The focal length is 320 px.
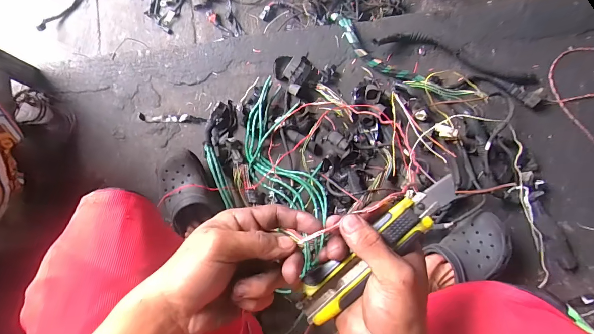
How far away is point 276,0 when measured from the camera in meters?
1.175

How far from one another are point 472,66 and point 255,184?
60.7 centimetres

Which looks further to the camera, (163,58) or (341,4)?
(341,4)

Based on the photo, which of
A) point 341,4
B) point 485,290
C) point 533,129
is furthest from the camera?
point 341,4

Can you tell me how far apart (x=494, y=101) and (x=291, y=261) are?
768 mm

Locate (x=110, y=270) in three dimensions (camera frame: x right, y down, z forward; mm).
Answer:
(-160, 89, 275)

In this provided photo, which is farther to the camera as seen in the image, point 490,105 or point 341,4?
point 341,4

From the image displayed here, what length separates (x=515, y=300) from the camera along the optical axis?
0.892ft

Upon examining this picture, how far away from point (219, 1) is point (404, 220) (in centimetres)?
122.7

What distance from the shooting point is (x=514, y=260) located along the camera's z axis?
757mm

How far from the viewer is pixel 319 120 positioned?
76.5cm

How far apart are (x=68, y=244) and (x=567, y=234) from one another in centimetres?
95.6

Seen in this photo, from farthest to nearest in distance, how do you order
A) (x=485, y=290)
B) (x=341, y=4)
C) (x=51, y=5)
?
1. (x=51, y=5)
2. (x=341, y=4)
3. (x=485, y=290)

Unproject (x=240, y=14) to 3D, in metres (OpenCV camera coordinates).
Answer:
(-0.213, -0.573, 1.202)

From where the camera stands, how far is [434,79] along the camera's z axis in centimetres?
78.7

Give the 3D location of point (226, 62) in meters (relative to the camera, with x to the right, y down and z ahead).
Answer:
(-0.179, -0.266, 0.815)

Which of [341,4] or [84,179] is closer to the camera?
[84,179]

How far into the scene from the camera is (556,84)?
2.618 feet

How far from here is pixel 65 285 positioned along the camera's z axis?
0.873 ft

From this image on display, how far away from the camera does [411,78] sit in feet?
2.564

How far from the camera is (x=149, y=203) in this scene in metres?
0.324

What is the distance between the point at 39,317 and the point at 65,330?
29 mm

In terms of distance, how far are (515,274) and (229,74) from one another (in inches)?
33.06
